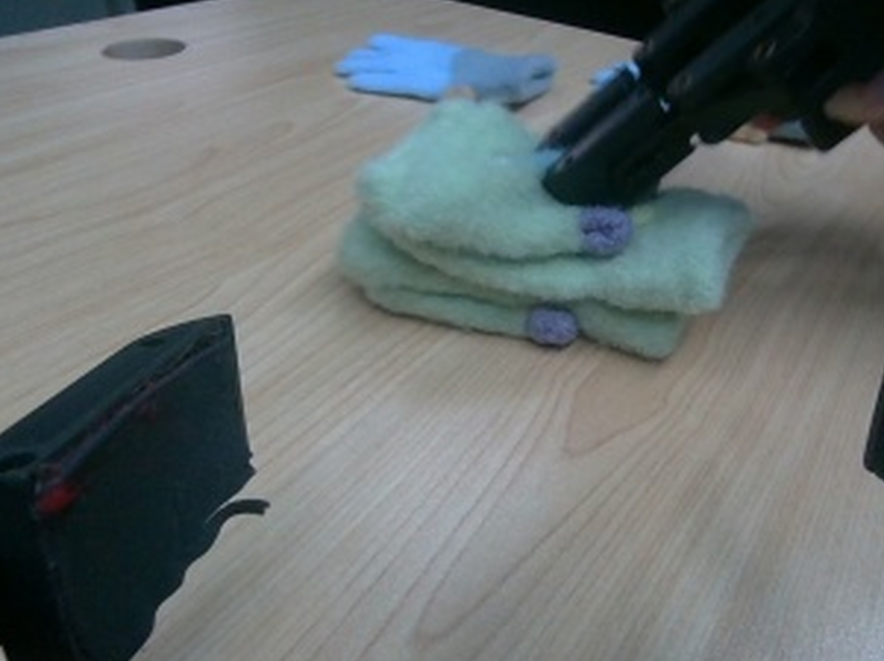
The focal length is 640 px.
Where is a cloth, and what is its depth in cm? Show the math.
Location: (406, 66)
Endpoints: (343, 59), (550, 83)
Size in the image = √((550 − 343)² + (83 − 59)²) = 208 px
Actual size ≈ 12.9 cm
Depth = focal length × actual size ÷ size in the image = 640 × 12.9 ÷ 208 = 39.7 cm
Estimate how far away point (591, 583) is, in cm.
13.5
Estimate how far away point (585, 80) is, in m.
0.395
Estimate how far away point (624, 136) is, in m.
0.175
